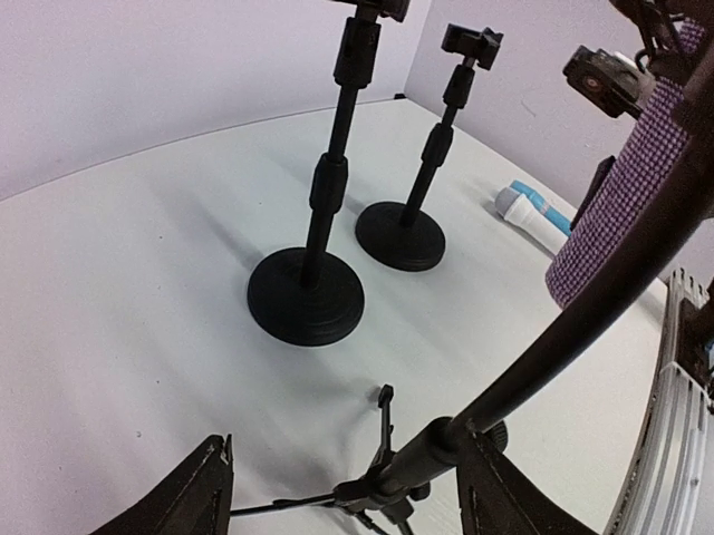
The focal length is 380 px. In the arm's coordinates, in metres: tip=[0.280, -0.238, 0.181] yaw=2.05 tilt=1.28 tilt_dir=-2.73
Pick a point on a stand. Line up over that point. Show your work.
Stand: at (399, 236)
Spot straight below the gripper: (287, 529)
Gap right in the picture ≈ 0.096 m
Gap up in the picture ≈ 0.300 m
Picture right, in the arm's axes = (cos(yaw), sin(yaw)) = (cos(2.05), sin(2.05)) = (-0.461, 0.887)
Picture up, in the arm's axes = (-sin(yaw), cos(yaw)) = (-0.887, -0.461)
Move = gap right * picture right + gap up * picture up = 0.096 * (-0.461, 0.887) + 0.300 * (-0.887, -0.461) = (-0.310, -0.053) m
New position = tip + move = (0.280, -0.238) + (-0.310, -0.053) = (-0.030, -0.291) m
Length of the move = sqrt((-0.310)^2 + (-0.053)^2) = 0.314 m
Lined up already (within 0.02 m)? 0.314 >= 0.02, so no
